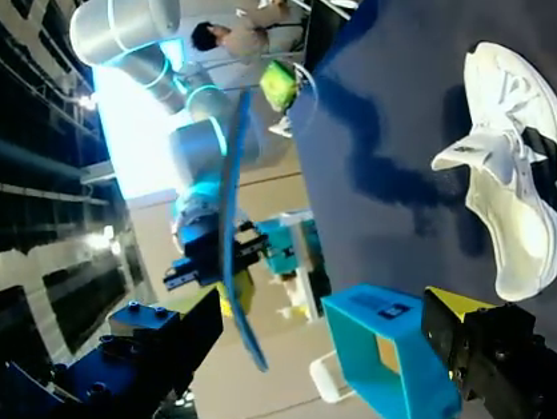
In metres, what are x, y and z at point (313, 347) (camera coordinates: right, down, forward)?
(0.297, 1.341, 2.487)

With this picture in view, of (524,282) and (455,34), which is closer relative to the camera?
(524,282)

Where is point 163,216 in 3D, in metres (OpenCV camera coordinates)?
(-0.988, 0.076, 2.271)

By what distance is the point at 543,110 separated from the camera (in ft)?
0.57

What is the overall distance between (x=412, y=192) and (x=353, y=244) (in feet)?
1.11

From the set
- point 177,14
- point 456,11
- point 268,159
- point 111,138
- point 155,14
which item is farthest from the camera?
point 268,159

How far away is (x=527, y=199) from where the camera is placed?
0.570 ft

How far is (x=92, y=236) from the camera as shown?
5.02 meters

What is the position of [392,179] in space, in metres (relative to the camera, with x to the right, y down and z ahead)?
(0.232, -0.060, 0.542)

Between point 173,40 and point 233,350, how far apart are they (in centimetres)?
264.1

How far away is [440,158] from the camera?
19.9cm

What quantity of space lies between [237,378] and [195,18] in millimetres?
3254

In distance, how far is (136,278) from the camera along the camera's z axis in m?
5.72

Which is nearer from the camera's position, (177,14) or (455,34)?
(455,34)

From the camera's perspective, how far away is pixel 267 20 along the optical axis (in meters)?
1.54

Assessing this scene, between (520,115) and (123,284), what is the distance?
684.2cm

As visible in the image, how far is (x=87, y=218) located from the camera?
16.207ft

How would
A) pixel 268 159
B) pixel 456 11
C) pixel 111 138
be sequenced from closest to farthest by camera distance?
pixel 456 11, pixel 111 138, pixel 268 159

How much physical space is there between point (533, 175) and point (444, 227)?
0.25 metres

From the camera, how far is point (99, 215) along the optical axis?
521.8 centimetres

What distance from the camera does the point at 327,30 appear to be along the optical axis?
986 millimetres

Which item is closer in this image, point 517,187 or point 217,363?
point 517,187

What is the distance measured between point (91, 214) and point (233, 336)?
176.71 inches
